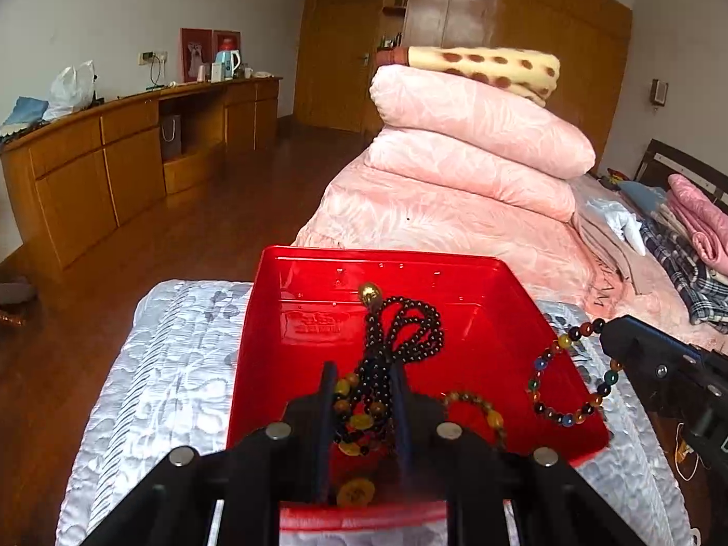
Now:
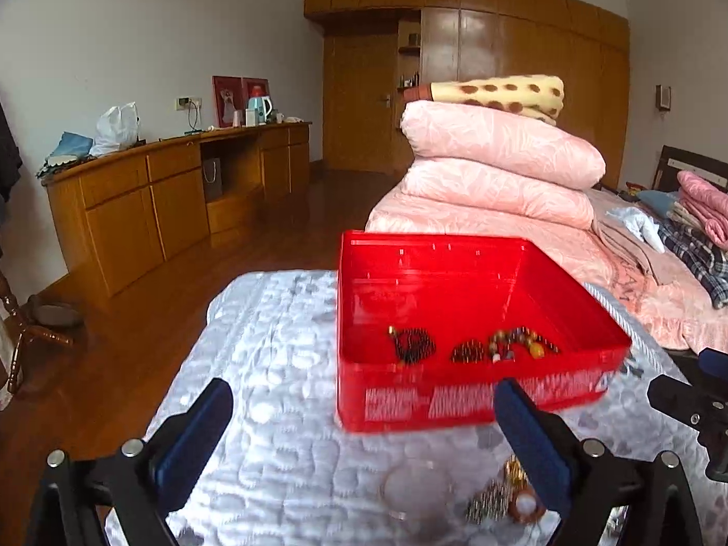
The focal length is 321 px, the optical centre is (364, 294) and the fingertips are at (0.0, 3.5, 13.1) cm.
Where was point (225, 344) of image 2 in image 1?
[129, 392]
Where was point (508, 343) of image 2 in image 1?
[460, 403]
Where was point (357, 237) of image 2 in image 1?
[284, 252]
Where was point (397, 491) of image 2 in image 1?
out of view
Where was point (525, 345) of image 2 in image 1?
[482, 408]
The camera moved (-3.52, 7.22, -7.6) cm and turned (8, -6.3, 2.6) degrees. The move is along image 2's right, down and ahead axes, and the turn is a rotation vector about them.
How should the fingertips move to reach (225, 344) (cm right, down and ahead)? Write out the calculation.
Same point in image 1: (129, 392)
Lens distortion: too large to triangulate
Depth by eye ~ 29.2 cm
Right of the camera ~ -13.7 cm
Down from the camera ~ 4.9 cm
From the fingertips = (right, down, depth) - fingertips = (-13.7, 4.9, 29.2) - (0.0, 3.5, 13.1) = (-13.7, 1.4, 16.1) cm
Between the fingers? no
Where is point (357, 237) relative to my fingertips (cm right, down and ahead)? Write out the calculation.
Same point in image 1: (284, 252)
Lens distortion: small
Corrected for the turn = (284, 252) rotated by (-8, 6.3, -2.6) degrees = (320, 300)
Disparity in y = 300 - 237 = 63 px
Pixels from centre = 300 - 294 = 6 px
Depth = (focal length * move down - pixels from centre * move ahead) / disparity = (321 * 7.22 - 6 * (-7.6)) / 63 = (2317.62 - (-45.6)) / 63 = 2363.22 / 63 = 37.5 cm
Right of the camera = (x - centre x) * depth / focal length = (357 - 364) * 37.5 / 321 = -0.8 cm
Down from the camera = (y - centre y) * depth / focal length = (237 - 294) * 37.5 / 321 = -6.7 cm
From the fingertips = (right, down, depth) - fingertips = (-0.8, -6.7, 37.5) - (0.0, 3.5, 13.1) = (-0.8, -10.2, 24.4) cm
Between the fingers? no
